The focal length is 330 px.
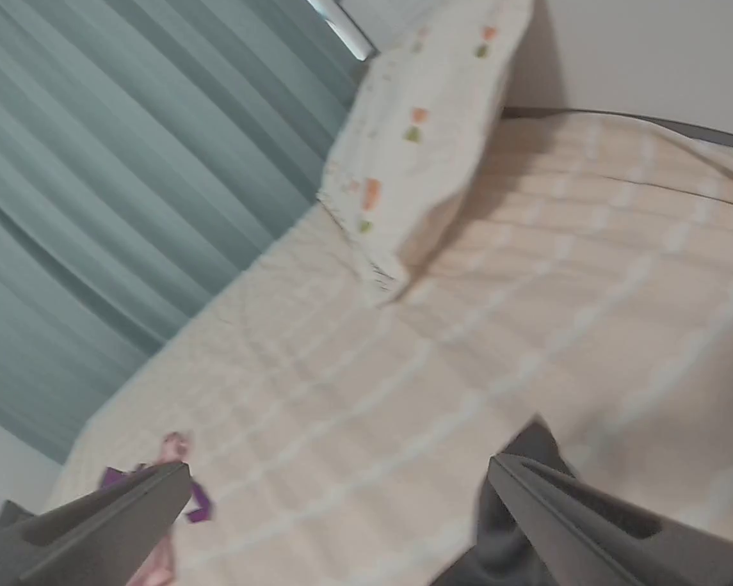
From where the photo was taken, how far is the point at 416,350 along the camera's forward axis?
0.323 meters

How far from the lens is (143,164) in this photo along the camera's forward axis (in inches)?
43.63

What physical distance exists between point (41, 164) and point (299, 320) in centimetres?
147.0

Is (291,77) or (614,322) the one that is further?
(291,77)

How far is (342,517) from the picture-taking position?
24.1cm

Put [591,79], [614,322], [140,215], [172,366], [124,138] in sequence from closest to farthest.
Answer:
[614,322], [591,79], [172,366], [124,138], [140,215]

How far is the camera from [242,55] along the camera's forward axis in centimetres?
103.1

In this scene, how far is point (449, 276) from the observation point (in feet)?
1.211

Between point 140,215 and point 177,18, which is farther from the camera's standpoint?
point 140,215

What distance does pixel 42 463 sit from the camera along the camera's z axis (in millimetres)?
1649

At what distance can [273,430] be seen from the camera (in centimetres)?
37.5

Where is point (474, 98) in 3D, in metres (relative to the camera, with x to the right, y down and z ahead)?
(0.121, -0.210, 0.326)

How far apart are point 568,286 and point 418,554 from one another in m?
0.240

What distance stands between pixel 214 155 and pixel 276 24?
1.840 ft

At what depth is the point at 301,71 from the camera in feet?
3.660

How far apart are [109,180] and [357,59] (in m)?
1.117

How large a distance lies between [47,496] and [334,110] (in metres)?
3.174

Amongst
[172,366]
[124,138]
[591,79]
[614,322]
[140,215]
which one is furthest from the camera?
[140,215]

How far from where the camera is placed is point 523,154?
1.395ft

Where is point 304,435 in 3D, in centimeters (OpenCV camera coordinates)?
(-6.5, 15.4, 33.6)

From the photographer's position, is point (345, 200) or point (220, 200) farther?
point (220, 200)

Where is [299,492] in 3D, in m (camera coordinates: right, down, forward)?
(-0.061, 0.192, 0.284)

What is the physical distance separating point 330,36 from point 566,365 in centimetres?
136.4
